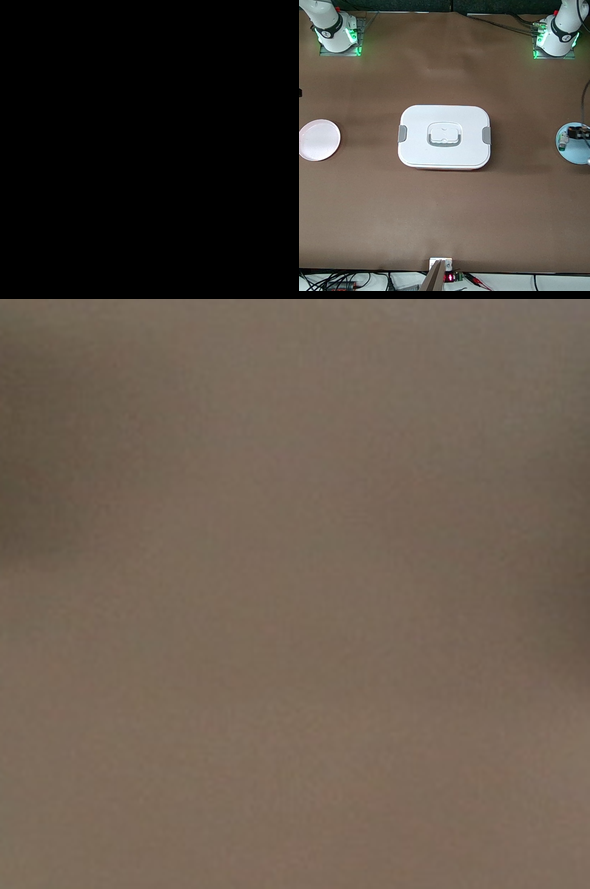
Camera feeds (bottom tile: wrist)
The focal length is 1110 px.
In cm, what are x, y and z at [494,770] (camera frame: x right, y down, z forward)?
(8.1, 7.3, 45.2)

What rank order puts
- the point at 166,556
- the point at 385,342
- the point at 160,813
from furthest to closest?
the point at 160,813
the point at 166,556
the point at 385,342

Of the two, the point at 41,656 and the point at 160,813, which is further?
the point at 160,813

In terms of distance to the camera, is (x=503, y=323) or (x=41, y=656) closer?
(x=503, y=323)

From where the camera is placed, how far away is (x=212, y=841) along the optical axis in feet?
1.49

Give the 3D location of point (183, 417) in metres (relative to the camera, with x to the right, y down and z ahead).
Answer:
(-0.034, -0.053, 0.339)

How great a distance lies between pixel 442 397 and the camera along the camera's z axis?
0.35 meters

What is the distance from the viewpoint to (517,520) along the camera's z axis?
0.38m

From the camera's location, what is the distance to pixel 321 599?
387 mm

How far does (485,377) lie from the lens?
0.34 meters

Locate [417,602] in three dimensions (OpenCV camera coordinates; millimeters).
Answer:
(43, 3, 394)

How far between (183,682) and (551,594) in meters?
0.14

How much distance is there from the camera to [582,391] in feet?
1.16

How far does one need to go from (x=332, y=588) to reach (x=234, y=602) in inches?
1.34

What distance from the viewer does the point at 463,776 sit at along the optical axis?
451 millimetres

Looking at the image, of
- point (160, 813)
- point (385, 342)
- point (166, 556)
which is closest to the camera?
point (385, 342)

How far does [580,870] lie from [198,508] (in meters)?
0.26

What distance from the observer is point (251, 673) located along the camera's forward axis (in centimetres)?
40.3

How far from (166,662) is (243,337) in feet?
0.41

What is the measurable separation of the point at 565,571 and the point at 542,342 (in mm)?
89

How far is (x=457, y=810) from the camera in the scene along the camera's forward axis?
46.4 centimetres

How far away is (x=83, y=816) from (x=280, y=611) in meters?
0.12

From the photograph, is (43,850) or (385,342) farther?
(43,850)
